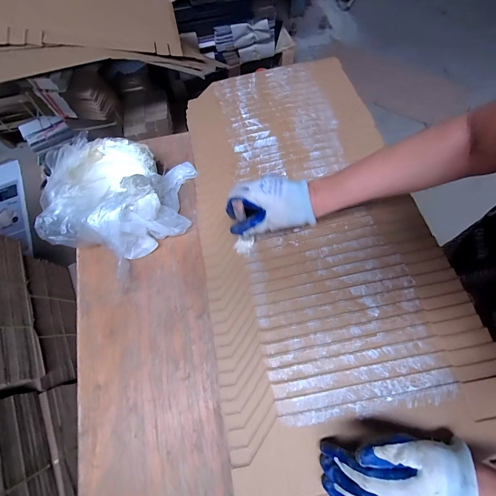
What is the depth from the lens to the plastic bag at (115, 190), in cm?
50.7
